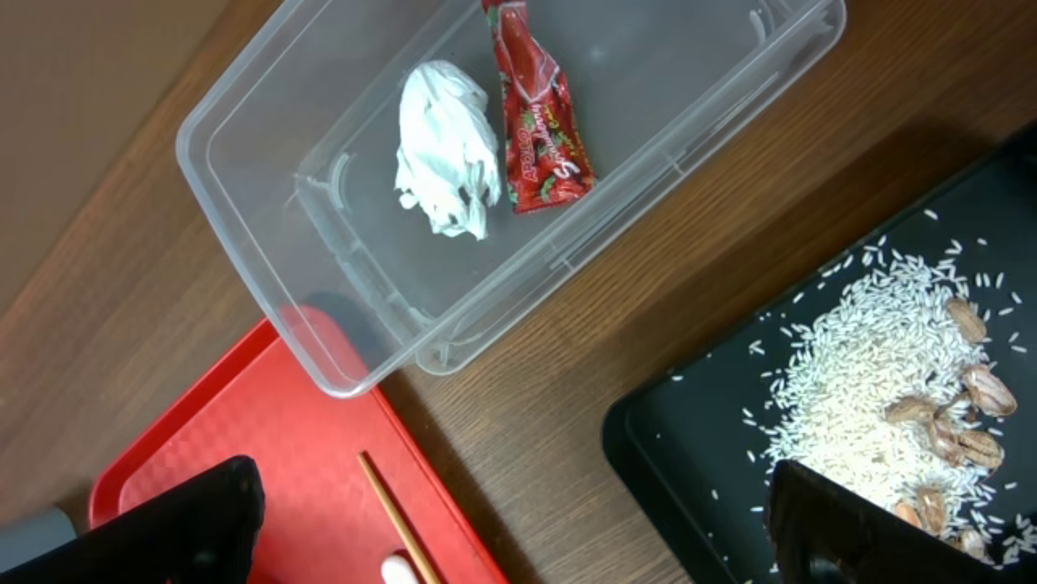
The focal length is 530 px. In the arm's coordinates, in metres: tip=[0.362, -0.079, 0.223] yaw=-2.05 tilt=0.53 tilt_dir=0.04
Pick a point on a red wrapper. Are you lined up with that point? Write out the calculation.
Red wrapper: pixel (548, 171)
Going straight down, the gripper lands at: (622, 360)
Error right in the image ~ -0.041 m
Error up in the image ~ 0.111 m
Image right, in the arm's axes = (cos(yaw), sin(yaw)) = (cos(-2.05), sin(-2.05)) = (-0.461, -0.887)
Image up, in the arm's axes = (-sin(yaw), cos(yaw)) = (0.887, -0.461)
Move = error right * image right + error up * image up = -0.041 * (-0.461, -0.887) + 0.111 * (0.887, -0.461) = (0.117, -0.015) m
Goal = tip + move = (0.362, -0.079) + (0.117, -0.015) = (0.479, -0.094) m
Length of the move = sqrt(0.117**2 + (-0.015)**2) = 0.118 m
Lined up (within 0.02 m)? 0.118 >= 0.02, so no
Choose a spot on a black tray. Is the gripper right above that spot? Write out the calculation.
Black tray: pixel (678, 438)
Going straight down, the gripper lands at: (622, 360)
Error right in the image ~ 0.032 m
Error up in the image ~ -0.044 m
Image right, in the arm's axes = (cos(yaw), sin(yaw)) = (cos(-2.05), sin(-2.05)) = (-0.461, -0.887)
Image up, in the arm's axes = (-sin(yaw), cos(yaw)) = (0.887, -0.461)
Move = error right * image right + error up * image up = 0.032 * (-0.461, -0.887) + (-0.044) * (0.887, -0.461) = (-0.054, -0.008) m
Goal = tip + move = (0.362, -0.079) + (-0.054, -0.008) = (0.308, -0.087) m
Length of the move = sqrt((-0.054)**2 + (-0.008)**2) = 0.055 m
Lined up (within 0.02 m)? 0.055 >= 0.02, so no
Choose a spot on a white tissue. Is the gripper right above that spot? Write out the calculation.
White tissue: pixel (448, 140)
Going straight down, the gripper lands at: (622, 360)
Error right in the image ~ -0.101 m
Error up in the image ~ 0.131 m
Image right, in the arm's axes = (cos(yaw), sin(yaw)) = (cos(-2.05), sin(-2.05)) = (-0.461, -0.887)
Image up, in the arm's axes = (-sin(yaw), cos(yaw)) = (0.887, -0.461)
Move = error right * image right + error up * image up = -0.101 * (-0.461, -0.887) + 0.131 * (0.887, -0.461) = (0.163, 0.029) m
Goal = tip + move = (0.362, -0.079) + (0.163, 0.029) = (0.525, -0.050) m
Length of the move = sqrt(0.163**2 + 0.029**2) = 0.166 m
Lined up (within 0.02 m)? 0.166 >= 0.02, so no
